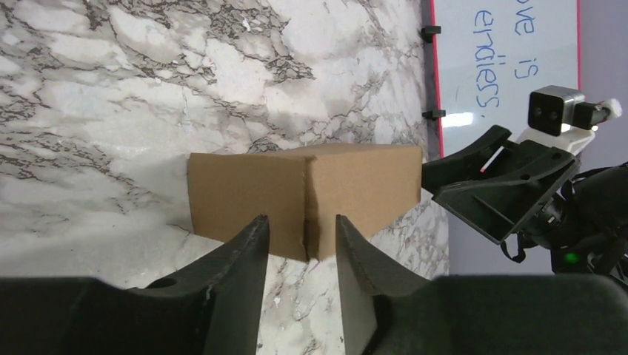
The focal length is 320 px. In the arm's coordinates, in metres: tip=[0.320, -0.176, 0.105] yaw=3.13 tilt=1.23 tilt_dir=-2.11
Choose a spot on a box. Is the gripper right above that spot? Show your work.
Box: at (306, 184)
Where the gripper would land: (293, 221)
Error right in the picture ≈ 0.000 m
Error up in the picture ≈ 0.018 m
Picture right, in the arm's axes = (cos(yaw), sin(yaw)) = (cos(3.13), sin(3.13)) = (-1.000, 0.012)
Picture up, in the arm's axes = (-sin(yaw), cos(yaw)) = (-0.012, -1.000)
Move = error right × picture right + error up × picture up = 0.000 × (-1.000, 0.012) + 0.018 × (-0.012, -1.000) = (0.000, -0.018) m
Goal = tip + move = (0.320, -0.176) + (0.000, -0.018) = (0.320, -0.194) m
Length of the move = √(0.000² + (-0.018)²) = 0.018 m
Lined up (within 0.02 m)? 0.018 < 0.02, so yes
